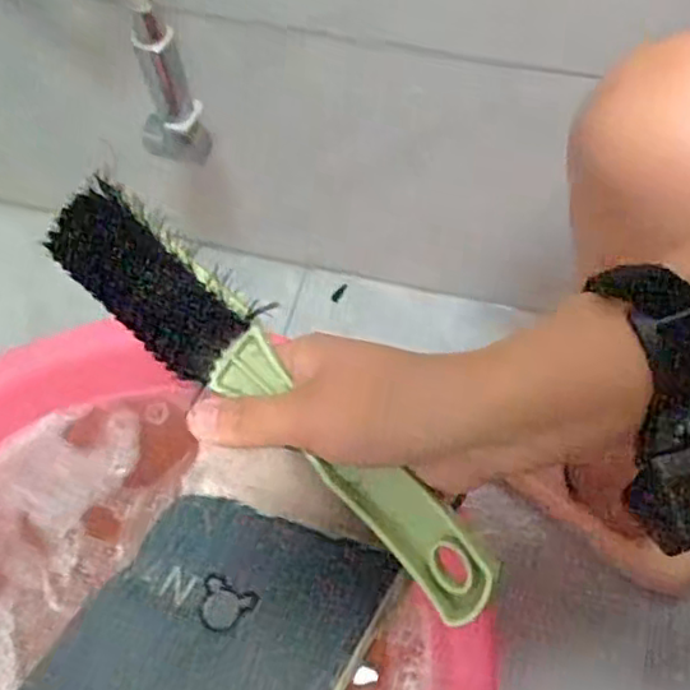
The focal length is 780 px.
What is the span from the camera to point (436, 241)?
747 mm

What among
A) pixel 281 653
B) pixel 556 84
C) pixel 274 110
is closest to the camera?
pixel 281 653

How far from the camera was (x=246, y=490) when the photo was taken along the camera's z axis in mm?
296

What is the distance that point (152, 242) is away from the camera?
325 millimetres

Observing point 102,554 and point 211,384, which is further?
point 102,554

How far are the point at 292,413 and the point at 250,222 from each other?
50.7 centimetres

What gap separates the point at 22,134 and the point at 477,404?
679 mm

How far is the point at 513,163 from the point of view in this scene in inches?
24.97

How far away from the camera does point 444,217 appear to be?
28.13 inches

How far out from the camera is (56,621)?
1.898 ft

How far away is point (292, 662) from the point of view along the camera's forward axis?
29.2 cm

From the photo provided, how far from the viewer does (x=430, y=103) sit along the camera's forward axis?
1.960ft

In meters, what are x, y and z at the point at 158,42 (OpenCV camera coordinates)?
(-0.125, -0.203, 0.525)

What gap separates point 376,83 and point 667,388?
0.397 metres

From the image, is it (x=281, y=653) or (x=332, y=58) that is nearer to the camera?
(x=281, y=653)

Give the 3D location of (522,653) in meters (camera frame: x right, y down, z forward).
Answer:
(0.148, 0.258, 0.656)

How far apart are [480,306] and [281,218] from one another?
0.221 metres

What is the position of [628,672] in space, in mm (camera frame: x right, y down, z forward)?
(234, 270, 646)

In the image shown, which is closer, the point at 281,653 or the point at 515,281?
the point at 281,653

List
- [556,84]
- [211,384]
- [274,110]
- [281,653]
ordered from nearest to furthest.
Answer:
[281,653], [211,384], [556,84], [274,110]

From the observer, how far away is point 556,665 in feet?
2.140

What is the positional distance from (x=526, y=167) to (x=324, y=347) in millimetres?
395
